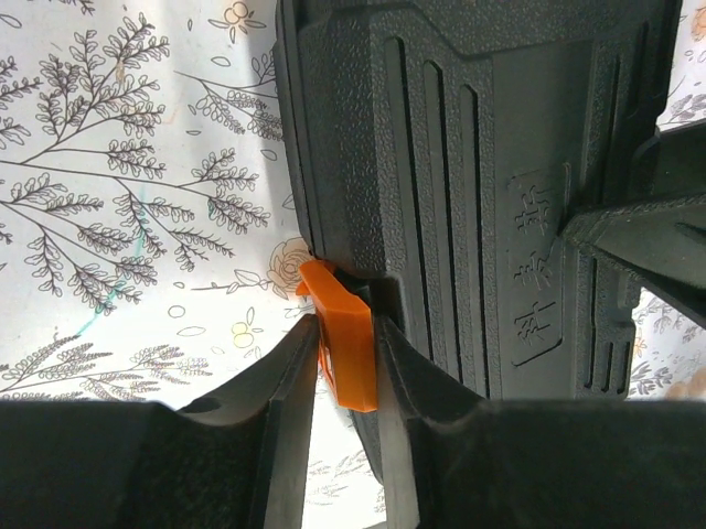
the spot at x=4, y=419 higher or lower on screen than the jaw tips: lower
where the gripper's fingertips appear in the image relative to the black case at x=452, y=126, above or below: below
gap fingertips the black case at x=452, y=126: 73 millimetres
